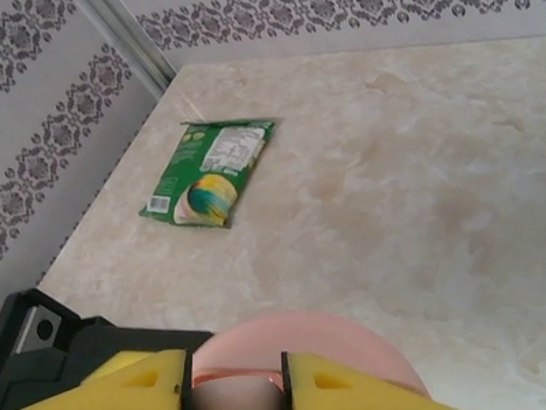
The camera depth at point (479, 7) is 21.2 inches.
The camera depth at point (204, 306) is 21.2 inches.
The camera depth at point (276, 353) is 4.0 inches.
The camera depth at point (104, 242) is 26.5 inches.
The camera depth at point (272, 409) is 3.4 inches.
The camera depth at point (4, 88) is 26.6 inches.
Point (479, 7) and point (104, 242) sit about 19.9 inches from each other.
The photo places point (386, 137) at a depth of 21.9 inches.
